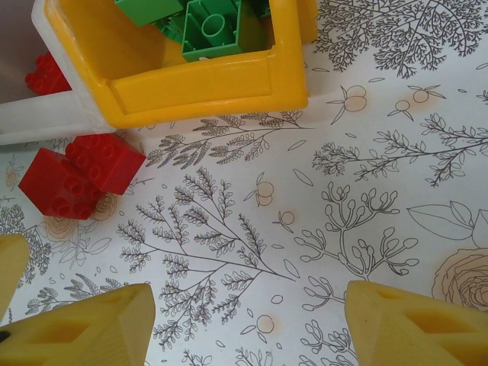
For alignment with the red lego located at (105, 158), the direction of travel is left.
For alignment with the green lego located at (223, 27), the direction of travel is left.
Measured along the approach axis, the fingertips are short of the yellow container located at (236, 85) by eight centimetres.
